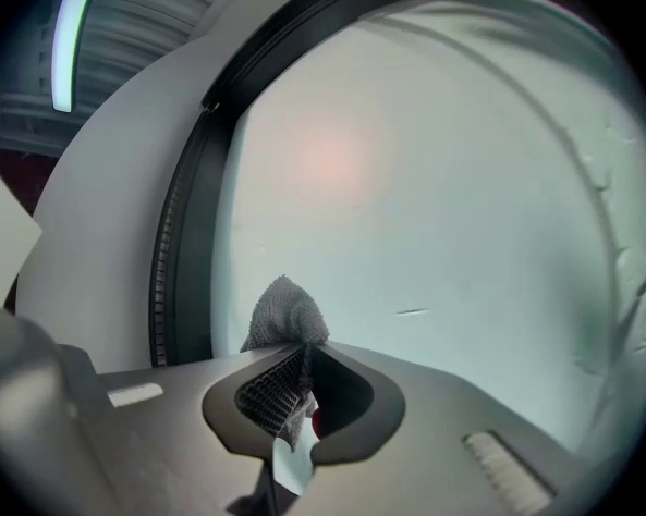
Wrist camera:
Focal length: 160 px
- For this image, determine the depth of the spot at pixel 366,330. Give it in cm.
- 9.6cm
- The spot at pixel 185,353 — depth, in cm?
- 17.7cm
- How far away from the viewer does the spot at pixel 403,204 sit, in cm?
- 9.4cm
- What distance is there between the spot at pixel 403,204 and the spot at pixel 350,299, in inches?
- 2.7in
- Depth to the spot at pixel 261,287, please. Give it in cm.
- 15.9cm
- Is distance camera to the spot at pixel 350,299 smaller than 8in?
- Yes
